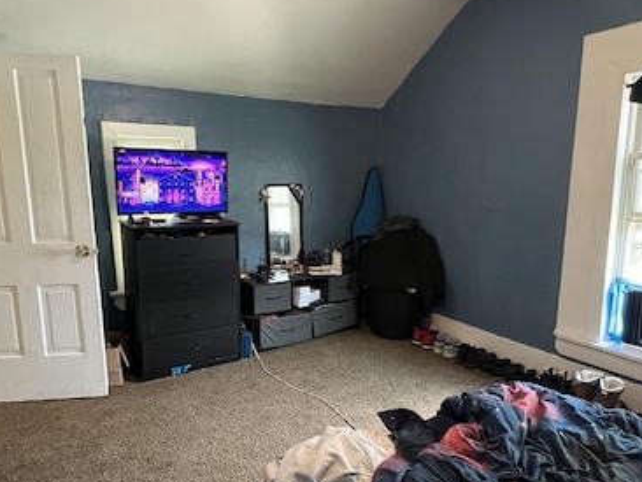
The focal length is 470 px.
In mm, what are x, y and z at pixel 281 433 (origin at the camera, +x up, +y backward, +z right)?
(-1027, -2416, -206)

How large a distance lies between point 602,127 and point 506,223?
863 mm

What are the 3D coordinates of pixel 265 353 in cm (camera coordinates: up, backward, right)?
(-88, -359, -42)

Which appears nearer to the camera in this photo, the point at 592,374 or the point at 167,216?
the point at 592,374

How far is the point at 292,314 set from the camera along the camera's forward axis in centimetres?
377

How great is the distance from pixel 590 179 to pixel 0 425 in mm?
3564

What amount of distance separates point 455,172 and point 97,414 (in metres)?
2.95

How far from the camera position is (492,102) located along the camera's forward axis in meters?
3.32

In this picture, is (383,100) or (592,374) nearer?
(592,374)

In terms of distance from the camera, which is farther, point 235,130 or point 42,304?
point 235,130

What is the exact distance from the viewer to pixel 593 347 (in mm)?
2719

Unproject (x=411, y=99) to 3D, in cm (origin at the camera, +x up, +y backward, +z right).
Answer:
(121, -409, 78)

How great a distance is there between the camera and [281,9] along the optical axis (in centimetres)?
315

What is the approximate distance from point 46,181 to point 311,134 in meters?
2.22

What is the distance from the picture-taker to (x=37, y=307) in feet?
9.02

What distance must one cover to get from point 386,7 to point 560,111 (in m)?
1.38

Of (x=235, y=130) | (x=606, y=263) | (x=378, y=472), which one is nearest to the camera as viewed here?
(x=378, y=472)

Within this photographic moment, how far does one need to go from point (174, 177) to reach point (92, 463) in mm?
1909

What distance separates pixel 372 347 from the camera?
370 centimetres

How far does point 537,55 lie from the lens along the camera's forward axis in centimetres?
299

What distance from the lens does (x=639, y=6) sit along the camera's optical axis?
2.48 meters

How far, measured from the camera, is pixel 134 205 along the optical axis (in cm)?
322

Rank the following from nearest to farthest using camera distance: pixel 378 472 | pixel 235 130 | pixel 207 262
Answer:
pixel 378 472, pixel 207 262, pixel 235 130
